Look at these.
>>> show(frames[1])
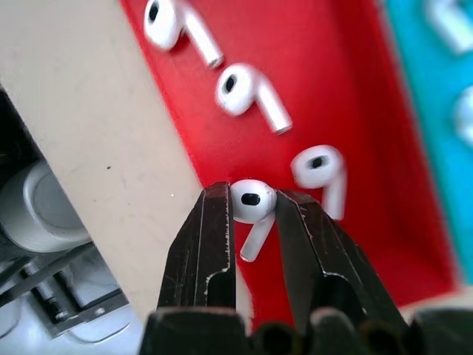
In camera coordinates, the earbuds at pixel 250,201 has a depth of ninety-eight millimetres.
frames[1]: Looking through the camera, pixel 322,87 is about one hundred six millimetres away.
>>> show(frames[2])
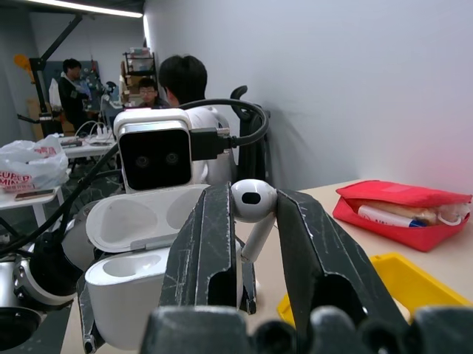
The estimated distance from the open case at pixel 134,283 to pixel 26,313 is two hundred forty-one millimetres.
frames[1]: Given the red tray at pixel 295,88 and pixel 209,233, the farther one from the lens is the red tray at pixel 295,88.
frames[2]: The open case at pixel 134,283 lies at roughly one hundred nine millimetres from the camera.
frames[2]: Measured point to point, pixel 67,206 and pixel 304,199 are two hundred twenty-four millimetres apart.
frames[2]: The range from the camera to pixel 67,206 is two hundred forty-one millimetres.
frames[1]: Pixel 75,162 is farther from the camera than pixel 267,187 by twenty-five millimetres.
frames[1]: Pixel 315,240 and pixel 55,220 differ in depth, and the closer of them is pixel 315,240.
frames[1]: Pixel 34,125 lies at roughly one hundred twenty-one millimetres from the camera.
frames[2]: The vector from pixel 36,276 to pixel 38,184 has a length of one thousand two hundred seventeen millimetres.
